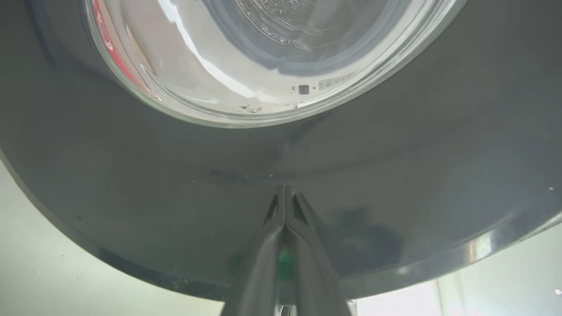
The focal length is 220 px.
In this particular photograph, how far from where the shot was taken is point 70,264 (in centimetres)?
44.9

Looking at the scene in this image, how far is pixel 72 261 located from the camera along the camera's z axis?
45.4 centimetres
